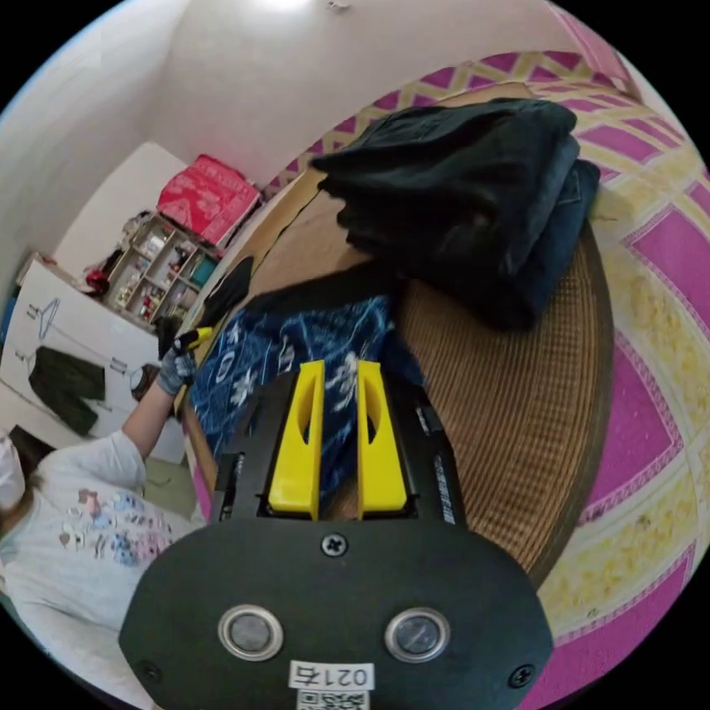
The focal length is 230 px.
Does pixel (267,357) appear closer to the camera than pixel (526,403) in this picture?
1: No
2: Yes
1: No
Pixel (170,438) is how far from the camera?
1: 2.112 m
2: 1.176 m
1: 2.112 m
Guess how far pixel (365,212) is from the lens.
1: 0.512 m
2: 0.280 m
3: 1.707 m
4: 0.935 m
2: 0.280 m
